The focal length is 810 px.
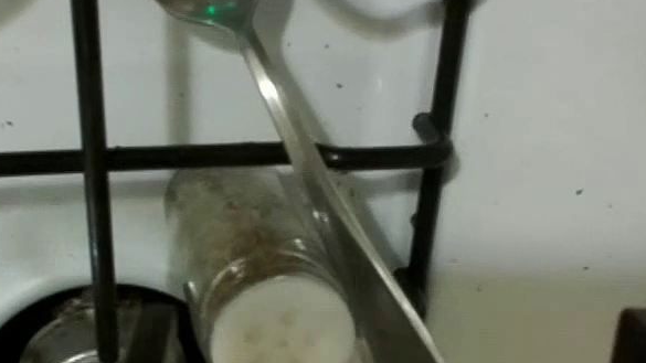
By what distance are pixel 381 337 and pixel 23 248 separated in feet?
0.425

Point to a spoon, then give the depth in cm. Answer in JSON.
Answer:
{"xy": [341, 223], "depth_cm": 22.7}

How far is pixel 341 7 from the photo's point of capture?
0.266 meters

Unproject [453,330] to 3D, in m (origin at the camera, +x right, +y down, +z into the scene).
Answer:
(0.048, 0.056, 0.308)

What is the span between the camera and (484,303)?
30.6 centimetres

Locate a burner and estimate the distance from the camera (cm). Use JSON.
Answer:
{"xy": [66, 349], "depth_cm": 27.9}

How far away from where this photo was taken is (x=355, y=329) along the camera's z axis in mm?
212

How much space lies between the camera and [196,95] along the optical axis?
0.263 meters

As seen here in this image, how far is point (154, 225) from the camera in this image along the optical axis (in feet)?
0.920

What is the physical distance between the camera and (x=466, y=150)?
0.909 ft

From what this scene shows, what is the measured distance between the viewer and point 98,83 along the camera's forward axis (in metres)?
0.206

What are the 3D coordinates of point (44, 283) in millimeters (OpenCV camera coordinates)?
(-99, 36, 278)

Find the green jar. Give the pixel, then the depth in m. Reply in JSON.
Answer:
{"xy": [253, 277], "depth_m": 0.203}

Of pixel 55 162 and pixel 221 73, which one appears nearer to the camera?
pixel 55 162

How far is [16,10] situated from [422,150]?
12.8 cm

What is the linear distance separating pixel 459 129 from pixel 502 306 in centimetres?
7.6

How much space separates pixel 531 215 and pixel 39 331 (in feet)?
0.598

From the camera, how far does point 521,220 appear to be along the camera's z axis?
11.62 inches

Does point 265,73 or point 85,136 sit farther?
point 265,73

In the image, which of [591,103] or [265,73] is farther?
[591,103]
